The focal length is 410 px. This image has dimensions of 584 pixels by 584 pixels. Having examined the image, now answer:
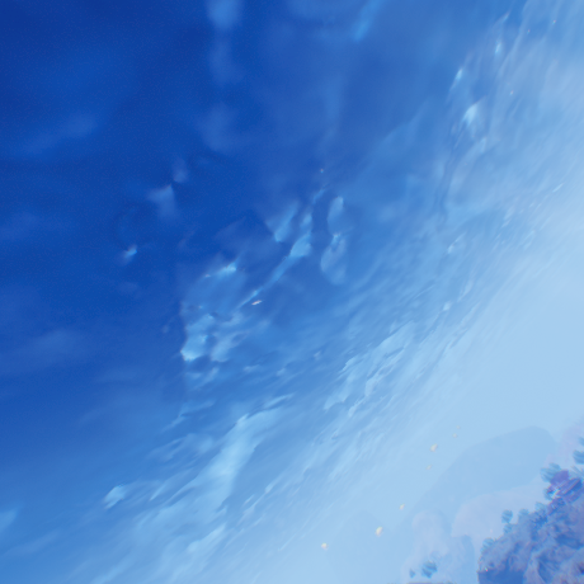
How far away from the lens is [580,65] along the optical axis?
1773cm

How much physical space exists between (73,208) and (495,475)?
38143mm

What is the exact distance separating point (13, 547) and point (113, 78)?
40.2ft

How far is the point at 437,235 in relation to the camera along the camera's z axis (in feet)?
59.7

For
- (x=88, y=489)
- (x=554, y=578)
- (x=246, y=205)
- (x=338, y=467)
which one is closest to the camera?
(x=554, y=578)

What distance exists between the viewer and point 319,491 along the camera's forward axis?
3366 centimetres

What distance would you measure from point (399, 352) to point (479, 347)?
86.5 feet

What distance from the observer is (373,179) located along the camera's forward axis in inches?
493

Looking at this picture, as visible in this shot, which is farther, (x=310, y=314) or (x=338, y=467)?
(x=338, y=467)

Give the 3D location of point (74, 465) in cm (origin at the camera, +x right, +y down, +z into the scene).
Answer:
(-572, 466, 1110)

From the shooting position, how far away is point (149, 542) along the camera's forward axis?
16.9 m

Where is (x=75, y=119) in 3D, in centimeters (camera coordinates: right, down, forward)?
(-315, -250, 675)

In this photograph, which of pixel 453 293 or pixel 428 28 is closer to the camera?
pixel 428 28

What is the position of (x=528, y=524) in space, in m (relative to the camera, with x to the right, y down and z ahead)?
(6.80, 6.68, 10.36)

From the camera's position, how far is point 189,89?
7.56 metres

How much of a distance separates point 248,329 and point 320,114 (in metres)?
6.33

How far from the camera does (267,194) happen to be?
33.0 feet

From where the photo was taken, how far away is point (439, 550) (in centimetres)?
2645

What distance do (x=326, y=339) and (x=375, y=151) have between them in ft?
25.9

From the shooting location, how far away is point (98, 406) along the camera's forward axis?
10.4 meters

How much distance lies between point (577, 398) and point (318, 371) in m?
54.7

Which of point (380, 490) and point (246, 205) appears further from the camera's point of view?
point (380, 490)

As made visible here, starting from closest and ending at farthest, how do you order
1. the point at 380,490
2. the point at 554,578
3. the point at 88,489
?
the point at 554,578 < the point at 88,489 < the point at 380,490
